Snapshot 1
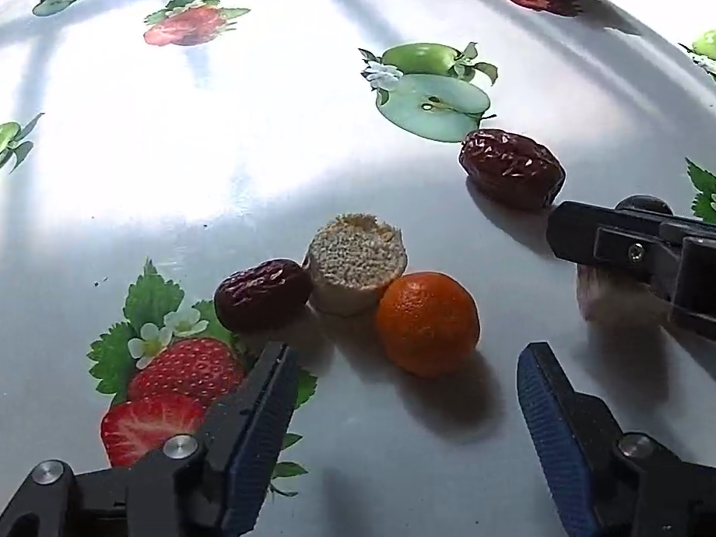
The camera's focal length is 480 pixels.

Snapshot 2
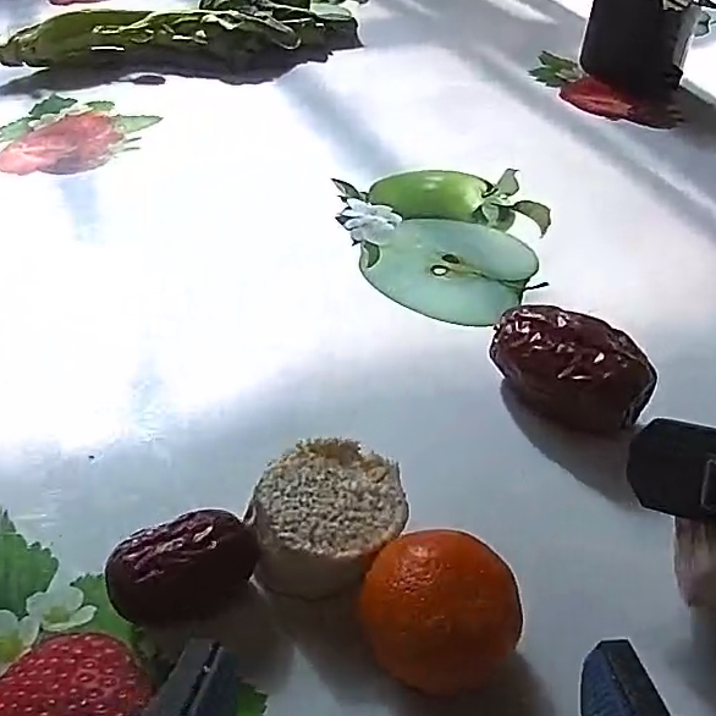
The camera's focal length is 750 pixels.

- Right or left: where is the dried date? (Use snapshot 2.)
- Right
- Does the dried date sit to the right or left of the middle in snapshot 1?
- Right
